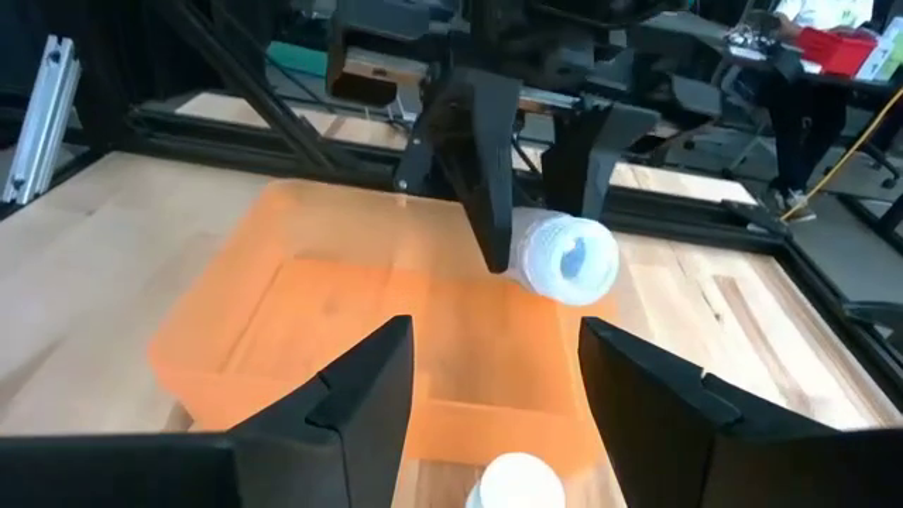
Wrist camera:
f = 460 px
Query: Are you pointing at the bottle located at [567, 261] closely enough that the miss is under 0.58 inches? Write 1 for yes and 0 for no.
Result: 0
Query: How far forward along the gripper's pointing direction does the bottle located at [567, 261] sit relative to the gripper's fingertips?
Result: approx. 6 centimetres
